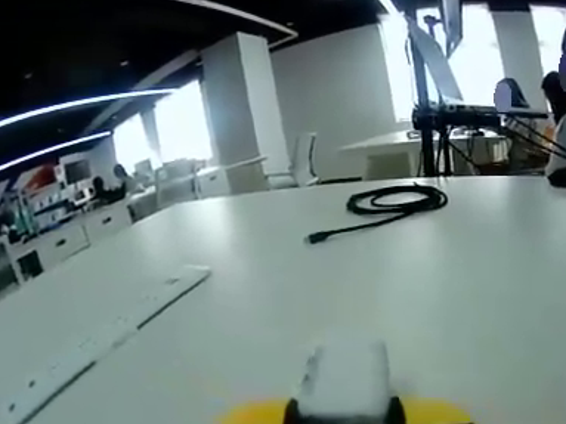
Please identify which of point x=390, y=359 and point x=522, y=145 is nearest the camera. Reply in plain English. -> That's point x=390, y=359.
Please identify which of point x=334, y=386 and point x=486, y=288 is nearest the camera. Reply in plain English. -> That's point x=334, y=386.
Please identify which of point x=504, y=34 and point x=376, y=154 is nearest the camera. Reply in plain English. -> That's point x=376, y=154.
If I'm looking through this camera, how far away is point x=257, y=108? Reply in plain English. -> Estimated at 423 cm.
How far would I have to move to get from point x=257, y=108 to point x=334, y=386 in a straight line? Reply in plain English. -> Somewhere around 441 cm.
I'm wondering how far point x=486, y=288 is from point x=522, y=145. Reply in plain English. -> Looks like 221 cm.
